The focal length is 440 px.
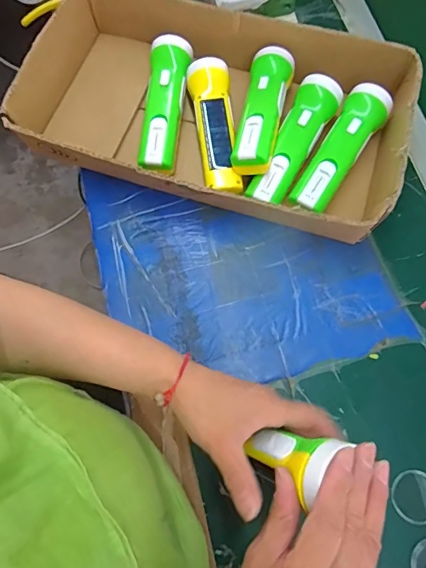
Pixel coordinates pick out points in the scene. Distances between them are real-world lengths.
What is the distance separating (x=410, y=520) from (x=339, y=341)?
0.584ft

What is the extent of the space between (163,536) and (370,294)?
0.328 metres

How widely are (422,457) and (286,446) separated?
19.6 centimetres

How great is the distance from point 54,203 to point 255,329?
1.080 meters

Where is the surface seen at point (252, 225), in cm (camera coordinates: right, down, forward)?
(4.7, -6.9, 51.7)

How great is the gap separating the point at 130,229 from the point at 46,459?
323 millimetres

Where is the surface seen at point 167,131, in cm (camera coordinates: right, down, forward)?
(-5.4, -18.1, 51.6)

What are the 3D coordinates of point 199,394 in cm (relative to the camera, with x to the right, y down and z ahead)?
(-1.0, 8.4, 33.8)

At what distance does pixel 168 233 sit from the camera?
0.514 m

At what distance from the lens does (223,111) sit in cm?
52.1

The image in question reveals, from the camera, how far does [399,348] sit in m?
0.473

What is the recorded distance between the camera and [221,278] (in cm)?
49.7

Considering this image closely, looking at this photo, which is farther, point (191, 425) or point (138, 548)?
point (191, 425)

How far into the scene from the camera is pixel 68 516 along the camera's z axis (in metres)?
0.227

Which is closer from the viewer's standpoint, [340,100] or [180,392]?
[180,392]

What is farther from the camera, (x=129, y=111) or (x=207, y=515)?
(x=129, y=111)

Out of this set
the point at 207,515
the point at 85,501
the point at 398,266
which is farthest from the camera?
the point at 398,266

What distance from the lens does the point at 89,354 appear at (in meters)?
0.335

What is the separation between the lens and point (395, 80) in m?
0.514

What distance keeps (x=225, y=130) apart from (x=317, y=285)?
213mm

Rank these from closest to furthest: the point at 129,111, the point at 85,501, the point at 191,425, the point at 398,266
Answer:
the point at 85,501 < the point at 191,425 < the point at 398,266 < the point at 129,111

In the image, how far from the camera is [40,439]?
0.237m

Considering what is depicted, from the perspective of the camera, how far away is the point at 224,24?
536mm
